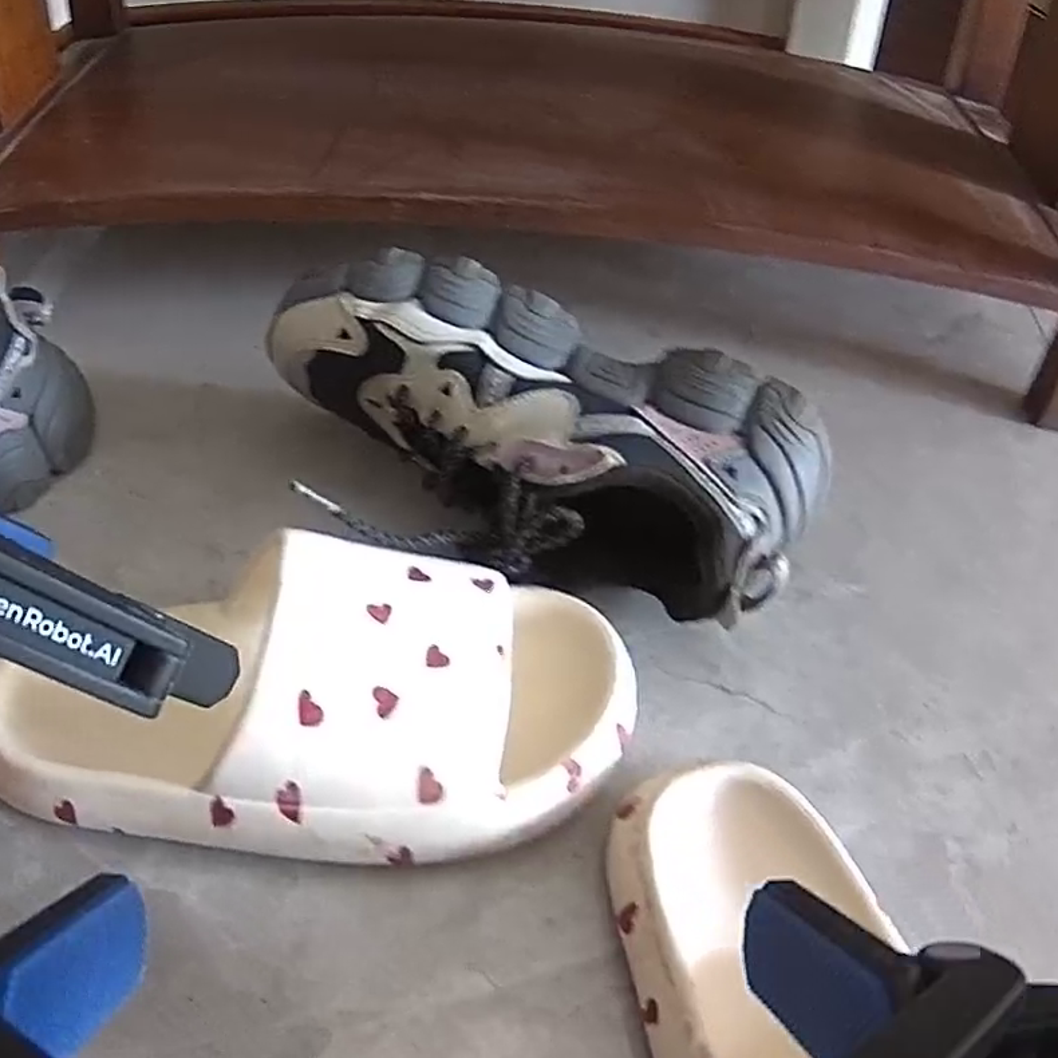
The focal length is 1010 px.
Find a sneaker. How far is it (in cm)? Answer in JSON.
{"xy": [678, 473], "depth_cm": 37.6}
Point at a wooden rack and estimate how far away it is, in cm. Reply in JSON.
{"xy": [232, 111], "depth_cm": 52.8}
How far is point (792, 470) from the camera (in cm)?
39.7
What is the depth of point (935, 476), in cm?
49.4
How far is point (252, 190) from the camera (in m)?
0.466
